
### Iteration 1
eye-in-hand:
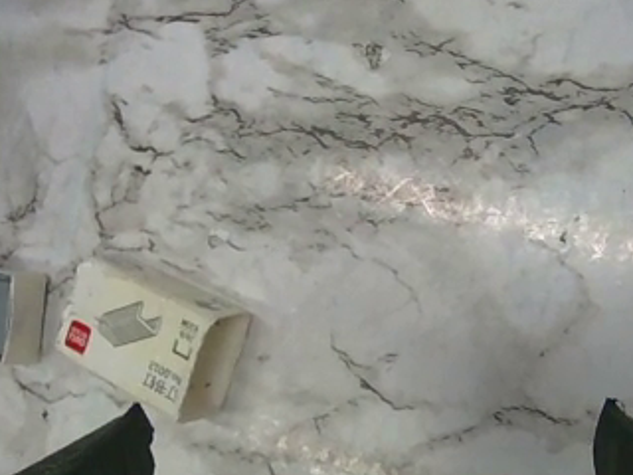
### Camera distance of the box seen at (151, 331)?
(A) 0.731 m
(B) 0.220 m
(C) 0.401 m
B

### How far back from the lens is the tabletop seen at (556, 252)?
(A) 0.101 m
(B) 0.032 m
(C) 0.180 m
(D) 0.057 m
C


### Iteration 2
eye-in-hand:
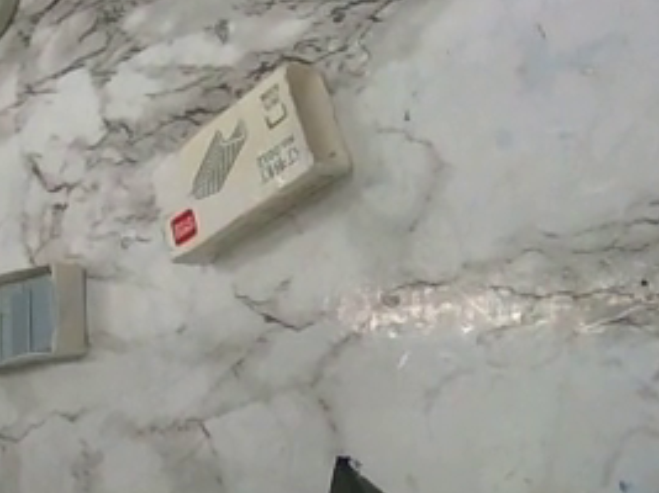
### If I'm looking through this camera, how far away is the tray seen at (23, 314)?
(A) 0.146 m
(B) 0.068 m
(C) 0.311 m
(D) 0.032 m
C

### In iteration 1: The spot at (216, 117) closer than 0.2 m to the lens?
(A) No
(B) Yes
A

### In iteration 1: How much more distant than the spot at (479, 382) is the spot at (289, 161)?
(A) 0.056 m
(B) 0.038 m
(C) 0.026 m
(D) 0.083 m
B


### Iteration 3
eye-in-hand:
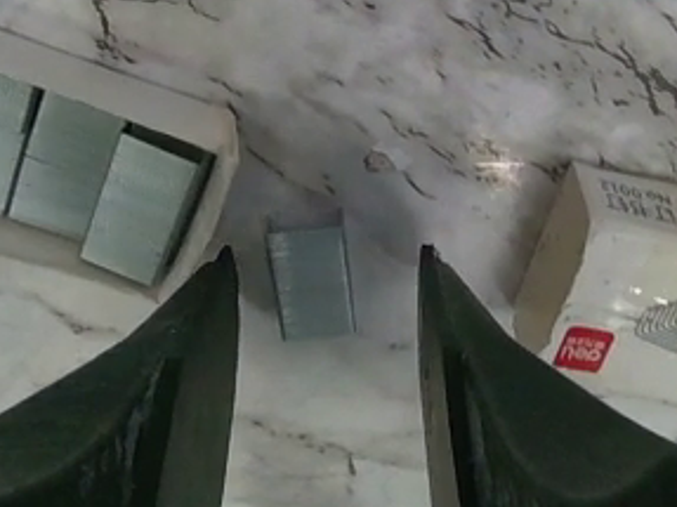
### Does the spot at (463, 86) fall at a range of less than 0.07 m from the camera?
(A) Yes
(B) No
B

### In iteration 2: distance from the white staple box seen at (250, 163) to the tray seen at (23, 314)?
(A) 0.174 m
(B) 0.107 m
B

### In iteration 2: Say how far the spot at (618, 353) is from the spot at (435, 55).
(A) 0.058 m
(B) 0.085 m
B

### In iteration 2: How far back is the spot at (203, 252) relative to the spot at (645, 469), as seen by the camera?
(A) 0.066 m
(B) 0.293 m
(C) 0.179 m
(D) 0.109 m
A

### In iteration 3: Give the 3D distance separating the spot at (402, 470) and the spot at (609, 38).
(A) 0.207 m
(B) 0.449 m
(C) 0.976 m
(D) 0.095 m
D

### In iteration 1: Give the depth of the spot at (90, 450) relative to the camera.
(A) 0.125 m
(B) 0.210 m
A

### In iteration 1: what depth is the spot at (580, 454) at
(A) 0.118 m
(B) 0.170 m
B

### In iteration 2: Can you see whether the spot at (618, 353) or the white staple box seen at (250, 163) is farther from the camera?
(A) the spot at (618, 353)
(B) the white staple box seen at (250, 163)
B

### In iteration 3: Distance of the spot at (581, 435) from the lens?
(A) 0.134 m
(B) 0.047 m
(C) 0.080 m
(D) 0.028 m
C

